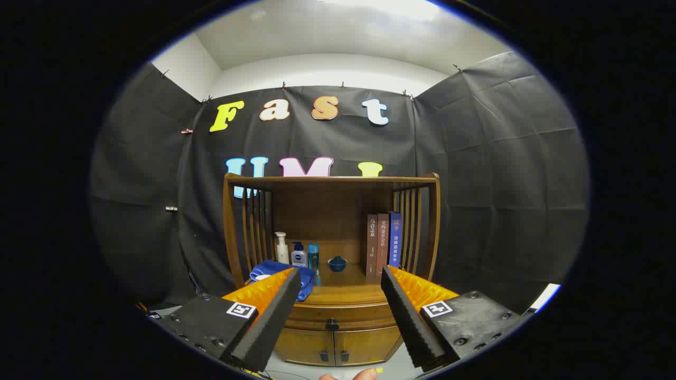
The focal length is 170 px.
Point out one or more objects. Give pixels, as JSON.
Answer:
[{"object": "wooden cabinet", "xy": [332, 254]}]

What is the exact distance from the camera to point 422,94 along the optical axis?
113.5 cm

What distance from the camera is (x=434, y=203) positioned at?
1.300ft

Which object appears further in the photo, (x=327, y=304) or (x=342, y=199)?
(x=342, y=199)

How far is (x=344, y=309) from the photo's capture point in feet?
1.206

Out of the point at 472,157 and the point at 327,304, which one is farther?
the point at 472,157

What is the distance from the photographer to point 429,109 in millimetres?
1091

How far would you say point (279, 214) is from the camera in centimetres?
70.7

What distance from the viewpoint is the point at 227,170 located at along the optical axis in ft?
3.256

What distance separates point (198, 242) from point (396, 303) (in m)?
1.411

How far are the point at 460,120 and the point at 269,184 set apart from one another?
115.8 centimetres

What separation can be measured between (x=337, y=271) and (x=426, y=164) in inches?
39.93

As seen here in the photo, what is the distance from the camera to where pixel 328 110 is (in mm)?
1161

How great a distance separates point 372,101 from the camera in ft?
3.981

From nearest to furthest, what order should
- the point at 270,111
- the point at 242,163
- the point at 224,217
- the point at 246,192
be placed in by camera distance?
the point at 224,217 → the point at 246,192 → the point at 242,163 → the point at 270,111

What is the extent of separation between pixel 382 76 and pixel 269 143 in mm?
1354

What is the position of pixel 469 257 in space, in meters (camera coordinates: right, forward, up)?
(0.705, 0.713, -0.384)

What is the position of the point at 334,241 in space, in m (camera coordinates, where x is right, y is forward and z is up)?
(-0.036, 0.716, -0.220)
